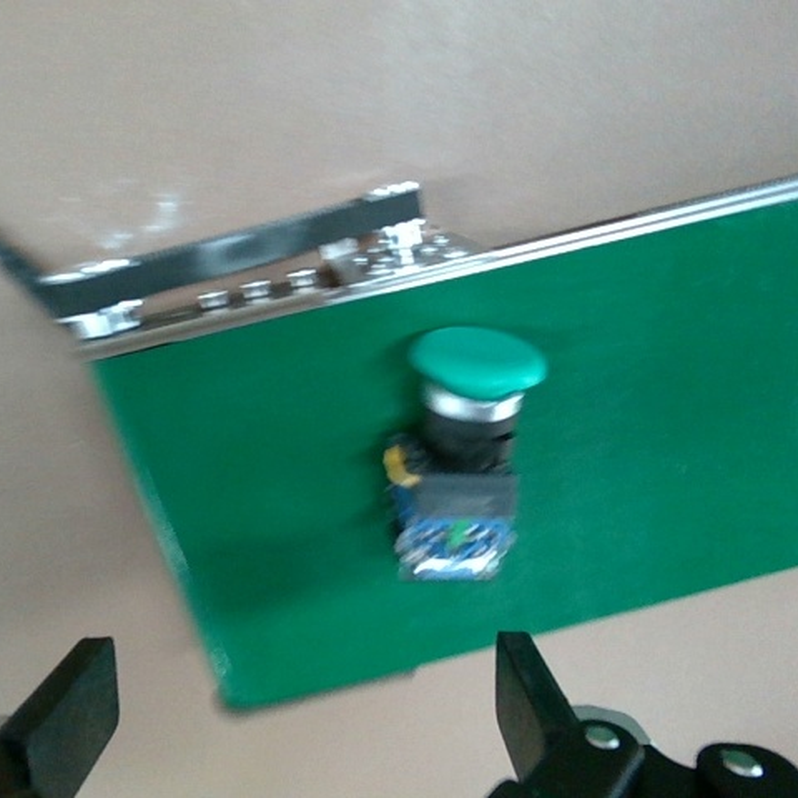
The distance from the camera to the green tray is 23.3 centimeters.
The depth at the green-capped button is 19.8 centimeters.
From the green tray seen at (699, 456) to the green-capped button seen at (481, 364) it is 9.8 centimeters.
In real life, the green-capped button is about 4.3 centimeters long.
